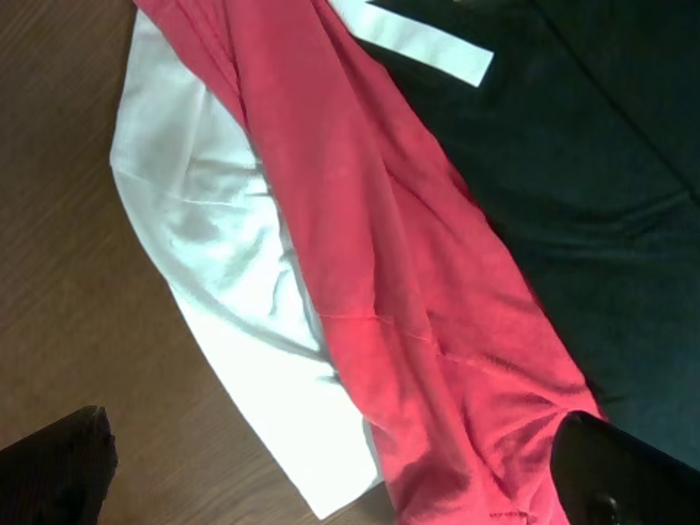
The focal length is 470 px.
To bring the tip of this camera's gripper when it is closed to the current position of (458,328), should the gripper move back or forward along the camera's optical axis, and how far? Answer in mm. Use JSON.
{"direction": "forward", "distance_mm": 132}

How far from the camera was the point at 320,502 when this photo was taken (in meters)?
0.26

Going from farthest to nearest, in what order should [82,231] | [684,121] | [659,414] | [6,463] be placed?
[82,231]
[659,414]
[684,121]
[6,463]

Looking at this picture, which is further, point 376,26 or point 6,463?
point 376,26

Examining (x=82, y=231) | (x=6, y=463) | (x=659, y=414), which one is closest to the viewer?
(x=6, y=463)

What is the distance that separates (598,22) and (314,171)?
0.13 m

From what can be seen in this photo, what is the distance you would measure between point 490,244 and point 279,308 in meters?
0.11

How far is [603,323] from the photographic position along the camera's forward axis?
0.709ft

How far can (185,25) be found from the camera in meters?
0.22

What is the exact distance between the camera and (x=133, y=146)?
0.23 meters

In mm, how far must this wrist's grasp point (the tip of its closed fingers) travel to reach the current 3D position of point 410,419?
145

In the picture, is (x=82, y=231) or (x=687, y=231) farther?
(x=82, y=231)

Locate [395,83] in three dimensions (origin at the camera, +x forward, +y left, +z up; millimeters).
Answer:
(215, -21, 81)

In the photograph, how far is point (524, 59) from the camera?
0.670ft

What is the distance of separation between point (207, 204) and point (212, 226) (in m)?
0.01

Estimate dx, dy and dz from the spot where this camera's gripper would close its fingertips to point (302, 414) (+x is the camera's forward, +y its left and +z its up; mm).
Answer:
(156, 22, -46)

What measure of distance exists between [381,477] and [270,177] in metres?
0.17

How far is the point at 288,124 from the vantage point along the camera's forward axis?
217mm

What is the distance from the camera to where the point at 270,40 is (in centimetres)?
21.1

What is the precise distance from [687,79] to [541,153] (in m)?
0.06

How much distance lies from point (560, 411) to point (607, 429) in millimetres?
160

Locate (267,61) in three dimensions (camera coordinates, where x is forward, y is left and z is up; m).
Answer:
(0.213, 0.038, 0.091)

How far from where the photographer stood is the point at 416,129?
0.713 feet

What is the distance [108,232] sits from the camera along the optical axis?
0.25 metres

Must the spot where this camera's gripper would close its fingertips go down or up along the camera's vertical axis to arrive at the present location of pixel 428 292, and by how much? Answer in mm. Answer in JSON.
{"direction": "up", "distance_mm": 20}

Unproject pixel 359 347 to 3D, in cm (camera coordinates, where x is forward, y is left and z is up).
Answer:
(22.7, -0.4, -4.1)
